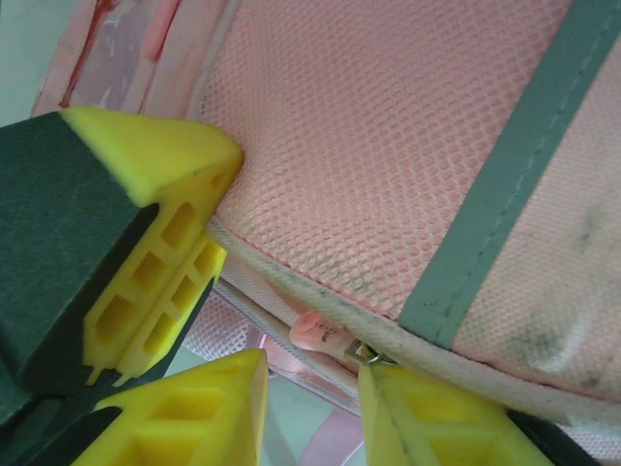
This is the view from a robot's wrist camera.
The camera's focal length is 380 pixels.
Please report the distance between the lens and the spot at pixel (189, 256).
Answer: 9.6 centimeters
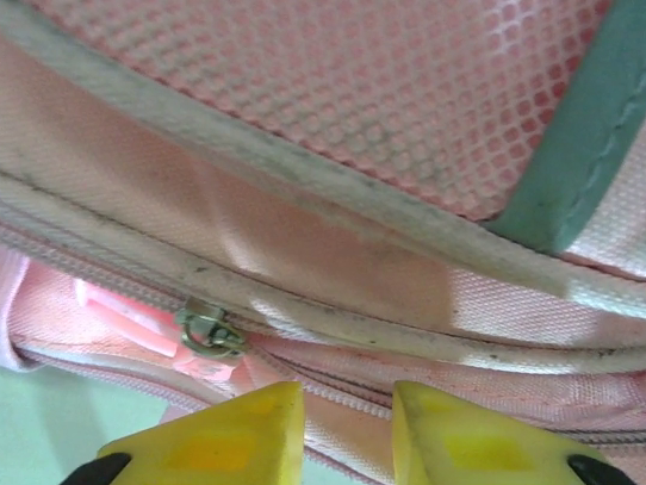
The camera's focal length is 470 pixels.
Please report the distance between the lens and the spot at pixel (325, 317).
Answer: 10.0 centimeters
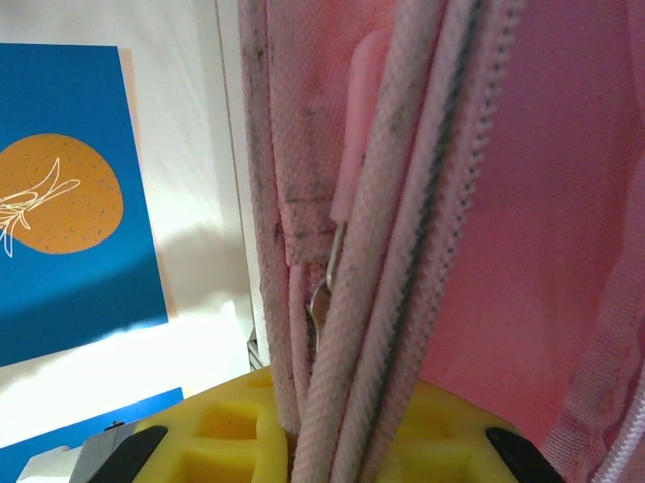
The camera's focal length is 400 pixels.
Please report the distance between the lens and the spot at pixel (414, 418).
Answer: 7.1 centimeters
